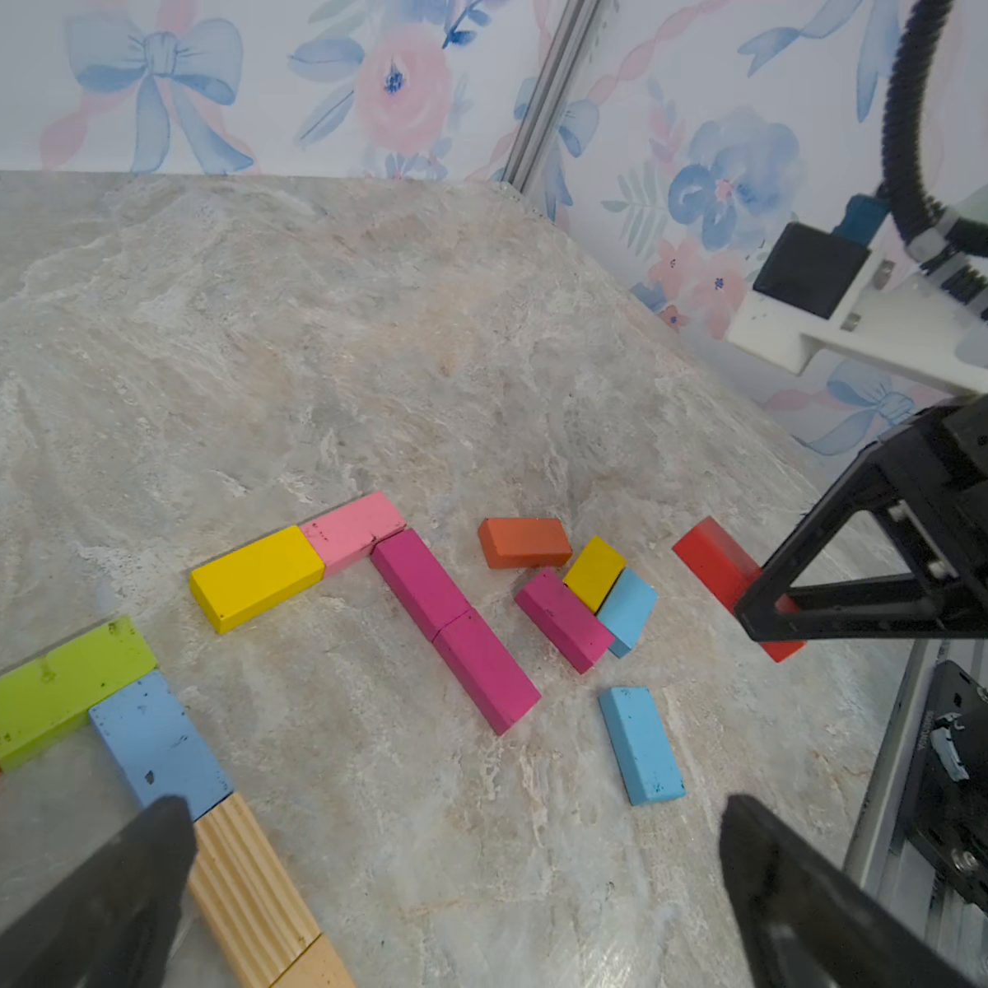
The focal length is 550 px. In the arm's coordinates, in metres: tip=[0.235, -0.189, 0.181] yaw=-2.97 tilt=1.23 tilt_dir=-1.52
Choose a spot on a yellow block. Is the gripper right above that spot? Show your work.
Yellow block: pixel (242, 584)
Where the gripper would land: (319, 934)
Gap right in the picture ≈ -0.059 m
Gap up in the picture ≈ 0.127 m
Picture right, in the arm's axes = (cos(yaw), sin(yaw)) = (cos(-2.97), sin(-2.97)) = (-0.985, -0.171)
Picture up, in the arm's axes = (-sin(yaw), cos(yaw)) = (0.171, -0.985)
Move = gap right * picture right + gap up * picture up = -0.059 * (-0.985, -0.171) + 0.127 * (0.171, -0.985) = (0.080, -0.115) m
New position = tip + move = (0.235, -0.189) + (0.080, -0.115) = (0.315, -0.304) m
Distance to move = sqrt(0.080^2 + (-0.115)^2) = 0.140 m
Lined up (within 0.02 m)? 0.140 >= 0.02, so no
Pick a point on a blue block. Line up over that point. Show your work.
Blue block: pixel (165, 759)
Where the gripper would land: (319, 934)
Gap right in the picture ≈ -0.068 m
Gap up in the picture ≈ 0.049 m
Picture right, in the arm's axes = (cos(yaw), sin(yaw)) = (cos(-2.97), sin(-2.97)) = (-0.985, -0.171)
Picture up, in the arm's axes = (-sin(yaw), cos(yaw)) = (0.171, -0.985)
Move = gap right * picture right + gap up * picture up = -0.068 * (-0.985, -0.171) + 0.049 * (0.171, -0.985) = (0.075, -0.037) m
New position = tip + move = (0.235, -0.189) + (0.075, -0.037) = (0.310, -0.226) m
Distance to move = sqrt(0.075^2 + (-0.037)^2) = 0.084 m
Lined up already (within 0.02 m)? 0.084 >= 0.02, so no
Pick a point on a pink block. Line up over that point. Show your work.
Pink block: pixel (549, 602)
Where the gripper would land: (319, 934)
Gap right in the picture ≈ 0.110 m
Gap up in the picture ≈ 0.154 m
Picture right, in the arm's axes = (cos(yaw), sin(yaw)) = (cos(-2.97), sin(-2.97)) = (-0.985, -0.171)
Picture up, in the arm's axes = (-sin(yaw), cos(yaw)) = (0.171, -0.985)
Move = gap right * picture right + gap up * picture up = 0.110 * (-0.985, -0.171) + 0.154 * (0.171, -0.985) = (-0.082, -0.170) m
New position = tip + move = (0.235, -0.189) + (-0.082, -0.170) = (0.153, -0.359) m
Distance to move = sqrt((-0.082)^2 + (-0.170)^2) = 0.189 m
Lined up already (within 0.02 m)? 0.189 >= 0.02, so no
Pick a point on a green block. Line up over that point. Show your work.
Green block: pixel (28, 708)
Where the gripper would land: (319, 934)
Gap right in the picture ≈ -0.120 m
Gap up in the picture ≈ 0.060 m
Picture right, in the arm's axes = (cos(yaw), sin(yaw)) = (cos(-2.97), sin(-2.97)) = (-0.985, -0.171)
Picture up, in the arm's axes = (-sin(yaw), cos(yaw)) = (0.171, -0.985)
Move = gap right * picture right + gap up * picture up = -0.120 * (-0.985, -0.171) + 0.060 * (0.171, -0.985) = (0.128, -0.039) m
New position = tip + move = (0.235, -0.189) + (0.128, -0.039) = (0.363, -0.228) m
Distance to move = sqrt(0.128^2 + (-0.039)^2) = 0.134 m
Lined up already (within 0.02 m)? 0.134 >= 0.02, so no
